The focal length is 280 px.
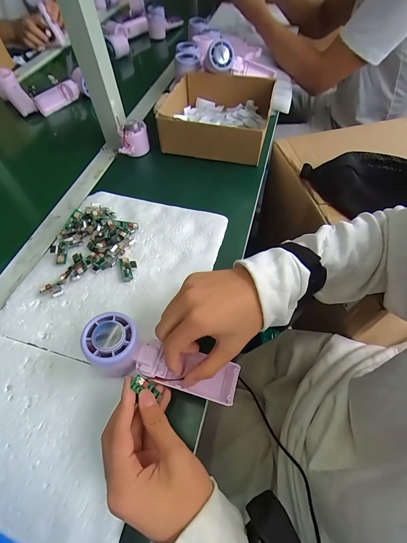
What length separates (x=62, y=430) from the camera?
286mm

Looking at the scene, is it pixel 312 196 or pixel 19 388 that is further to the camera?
pixel 312 196

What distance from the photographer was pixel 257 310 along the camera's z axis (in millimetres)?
266

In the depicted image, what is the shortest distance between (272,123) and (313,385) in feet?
1.82

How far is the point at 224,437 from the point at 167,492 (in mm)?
205

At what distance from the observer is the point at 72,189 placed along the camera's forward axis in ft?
1.65

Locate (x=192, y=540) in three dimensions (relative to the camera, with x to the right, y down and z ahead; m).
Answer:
(-0.008, 0.193, 0.200)

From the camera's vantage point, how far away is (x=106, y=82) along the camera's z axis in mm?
485

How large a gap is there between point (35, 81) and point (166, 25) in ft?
1.54

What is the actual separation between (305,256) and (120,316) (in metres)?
0.21

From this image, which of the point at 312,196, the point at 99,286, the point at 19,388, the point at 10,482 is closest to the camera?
the point at 10,482

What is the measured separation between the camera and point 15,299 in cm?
37.3

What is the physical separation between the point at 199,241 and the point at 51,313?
0.22 meters

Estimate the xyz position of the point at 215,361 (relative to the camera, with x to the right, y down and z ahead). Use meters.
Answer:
(0.012, 0.089, 0.277)

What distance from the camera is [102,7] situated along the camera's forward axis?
40.75 inches

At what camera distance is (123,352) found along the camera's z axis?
10.98 inches

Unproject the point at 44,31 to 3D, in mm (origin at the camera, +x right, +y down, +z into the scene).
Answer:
(-476, -718, 831)

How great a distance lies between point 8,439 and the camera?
282 mm

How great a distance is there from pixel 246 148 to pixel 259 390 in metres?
0.42

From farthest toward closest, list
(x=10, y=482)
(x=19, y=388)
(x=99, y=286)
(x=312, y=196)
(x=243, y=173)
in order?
1. (x=243, y=173)
2. (x=312, y=196)
3. (x=99, y=286)
4. (x=19, y=388)
5. (x=10, y=482)

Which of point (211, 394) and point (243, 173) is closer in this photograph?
point (211, 394)

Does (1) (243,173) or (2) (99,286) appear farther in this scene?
(1) (243,173)

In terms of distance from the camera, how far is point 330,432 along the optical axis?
331 millimetres
